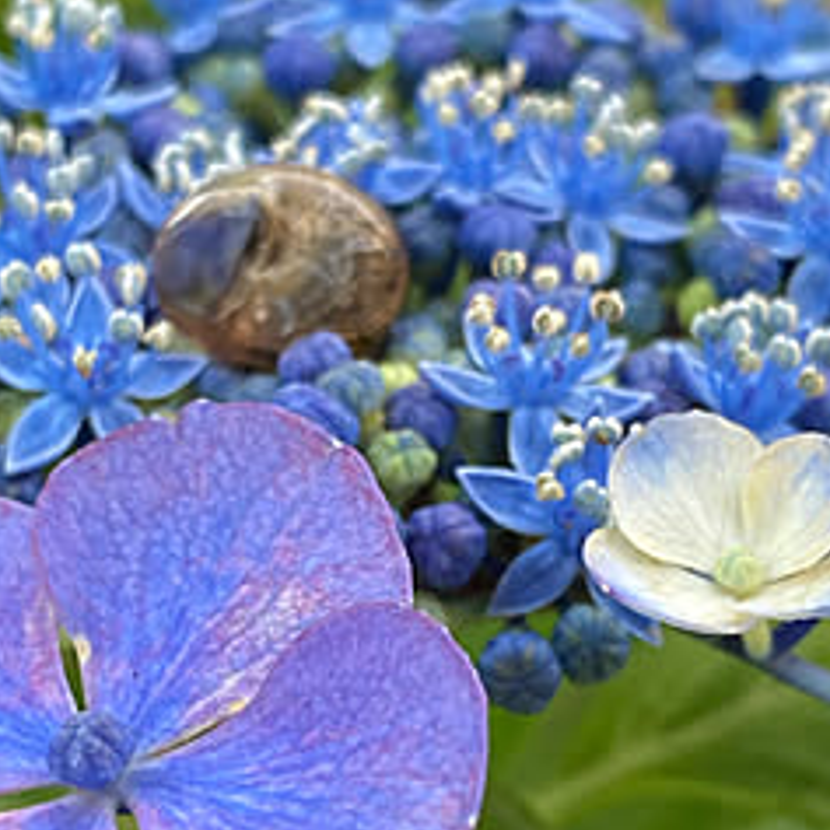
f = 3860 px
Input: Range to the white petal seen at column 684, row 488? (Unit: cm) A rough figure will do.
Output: 18 centimetres
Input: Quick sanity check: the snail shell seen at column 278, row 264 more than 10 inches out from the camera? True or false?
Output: False
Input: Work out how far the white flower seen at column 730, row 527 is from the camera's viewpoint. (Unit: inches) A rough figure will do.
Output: 7 inches
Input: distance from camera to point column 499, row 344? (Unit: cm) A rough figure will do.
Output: 19 centimetres
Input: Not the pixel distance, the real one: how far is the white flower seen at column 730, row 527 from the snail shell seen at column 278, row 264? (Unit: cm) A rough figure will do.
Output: 3 centimetres
